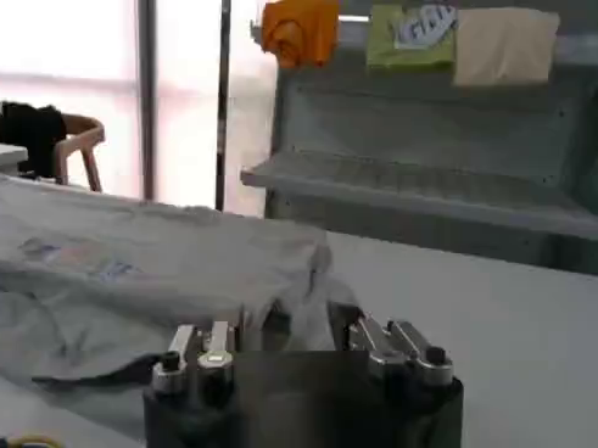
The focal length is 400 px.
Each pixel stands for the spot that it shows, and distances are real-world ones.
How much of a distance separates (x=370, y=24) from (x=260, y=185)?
1.513 feet

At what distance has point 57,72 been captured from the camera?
1.863m

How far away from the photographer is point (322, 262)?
41.9 centimetres

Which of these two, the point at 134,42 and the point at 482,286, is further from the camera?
the point at 134,42

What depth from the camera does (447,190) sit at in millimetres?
1075

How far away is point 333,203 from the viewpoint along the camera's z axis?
1413 mm

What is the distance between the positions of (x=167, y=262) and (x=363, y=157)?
107.6 cm

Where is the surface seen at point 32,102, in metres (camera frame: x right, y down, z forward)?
(-1.337, -0.606, 1.952)

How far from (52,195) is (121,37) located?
147.3 centimetres

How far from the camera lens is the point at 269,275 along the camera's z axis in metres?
0.376

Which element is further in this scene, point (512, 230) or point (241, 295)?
point (512, 230)

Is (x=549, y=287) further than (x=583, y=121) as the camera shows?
No

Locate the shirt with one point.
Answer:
[68, 268]

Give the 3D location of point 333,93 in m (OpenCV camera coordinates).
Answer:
(0.110, -0.428, 1.338)

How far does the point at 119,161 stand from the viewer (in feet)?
6.281

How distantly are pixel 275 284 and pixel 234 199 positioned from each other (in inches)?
48.96

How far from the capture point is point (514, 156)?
126.3 centimetres

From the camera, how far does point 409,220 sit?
53.72 inches
